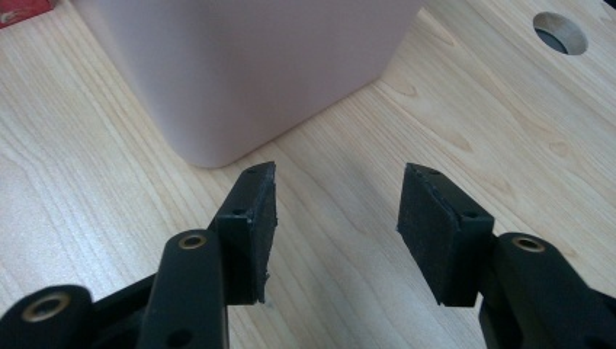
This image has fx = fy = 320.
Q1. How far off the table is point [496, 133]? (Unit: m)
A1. 0.000 meters

